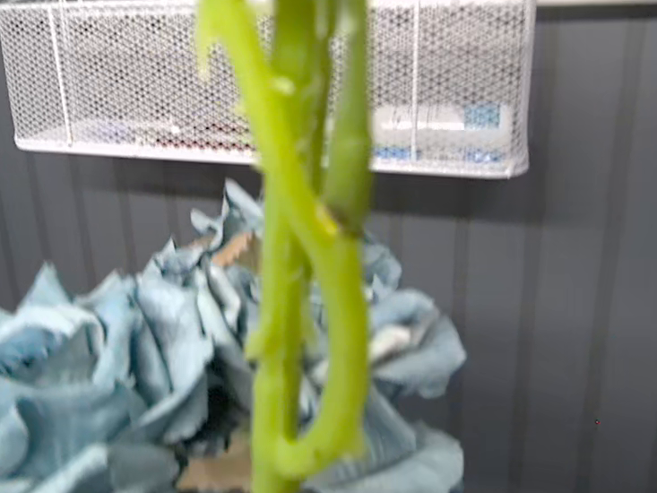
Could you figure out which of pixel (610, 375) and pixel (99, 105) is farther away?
Pixel (610, 375) is further.
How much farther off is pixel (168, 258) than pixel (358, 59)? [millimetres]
It's 151 mm deeper.
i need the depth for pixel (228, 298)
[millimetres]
155 mm, roughly.
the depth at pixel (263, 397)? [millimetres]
Somewhere near 75 mm.
